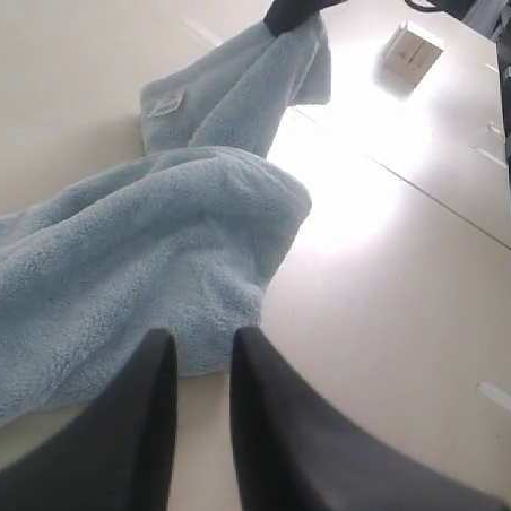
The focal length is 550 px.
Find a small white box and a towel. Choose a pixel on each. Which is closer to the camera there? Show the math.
Small white box: at (412, 48), depth ≈ 104.1 cm
Towel: at (71, 284), depth ≈ 31.0 cm
Comparison: 31.0 < 104.1
Answer: towel
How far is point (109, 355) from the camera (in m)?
0.322
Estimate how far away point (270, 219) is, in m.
0.317
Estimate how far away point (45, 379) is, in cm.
29.8
